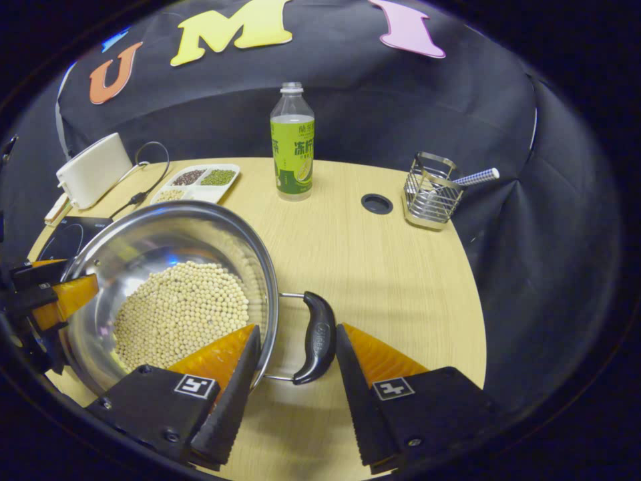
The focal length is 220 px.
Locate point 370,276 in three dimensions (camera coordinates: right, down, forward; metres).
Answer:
(0.064, 0.052, 0.264)

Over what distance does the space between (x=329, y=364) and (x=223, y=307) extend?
0.141m

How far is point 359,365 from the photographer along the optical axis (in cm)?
9.0

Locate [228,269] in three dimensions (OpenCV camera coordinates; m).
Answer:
(-0.109, 0.039, 0.234)

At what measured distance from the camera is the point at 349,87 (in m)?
0.406

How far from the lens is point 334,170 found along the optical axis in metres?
0.453

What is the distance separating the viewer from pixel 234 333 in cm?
12.2

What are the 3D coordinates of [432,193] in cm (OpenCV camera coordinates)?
(18.4, -8.7, 30.8)

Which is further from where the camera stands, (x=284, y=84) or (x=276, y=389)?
(x=284, y=84)

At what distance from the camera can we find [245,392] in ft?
0.257

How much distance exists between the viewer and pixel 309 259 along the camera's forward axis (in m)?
0.277

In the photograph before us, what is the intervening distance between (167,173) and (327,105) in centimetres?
45.6

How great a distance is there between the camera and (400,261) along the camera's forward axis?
11.20 inches

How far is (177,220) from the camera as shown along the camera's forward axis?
0.209 m

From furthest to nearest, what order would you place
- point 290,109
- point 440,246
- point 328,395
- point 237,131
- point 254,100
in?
point 237,131 > point 254,100 > point 440,246 > point 290,109 > point 328,395

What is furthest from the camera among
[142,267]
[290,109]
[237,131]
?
[237,131]

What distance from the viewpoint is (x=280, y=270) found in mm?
263

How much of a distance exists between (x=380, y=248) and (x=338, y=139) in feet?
1.329

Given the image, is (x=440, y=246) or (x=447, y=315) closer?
(x=447, y=315)

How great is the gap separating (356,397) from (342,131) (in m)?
0.609

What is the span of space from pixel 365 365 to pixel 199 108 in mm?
701

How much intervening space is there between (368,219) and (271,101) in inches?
17.15

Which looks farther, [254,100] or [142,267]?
[254,100]
